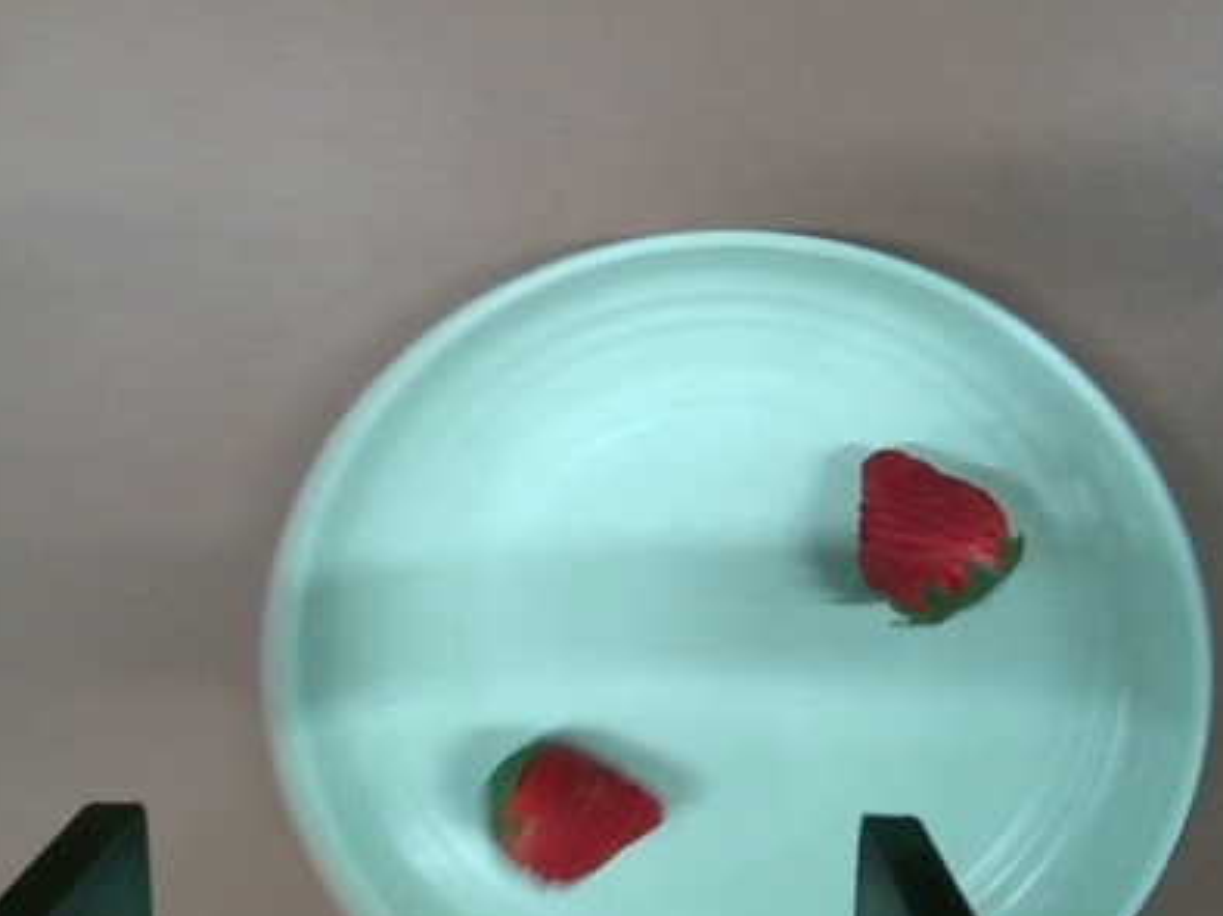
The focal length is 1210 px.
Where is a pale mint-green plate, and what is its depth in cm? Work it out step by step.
Pixel: (575, 523)
Edges: (336, 893), (1129, 428)
Apparent span = √((1129 − 336)² + (893 − 428)²) = 919 px
True span ≈ 20.2 cm
Distance = focal length × true span ÷ apparent span = 1210 × 20.2 ÷ 919 = 26.6 cm
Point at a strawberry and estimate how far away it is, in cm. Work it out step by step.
Pixel: (938, 544)
Edges: (864, 477), (983, 595)
Apparent span = √((983 − 864)² + (595 − 477)²) = 168 px
True span ≈ 3.4 cm
Distance = focal length × true span ÷ apparent span = 1210 × 3.4 ÷ 168 = 24.5 cm
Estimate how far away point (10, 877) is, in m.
0.318
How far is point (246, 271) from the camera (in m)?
0.281
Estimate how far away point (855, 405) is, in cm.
26.0
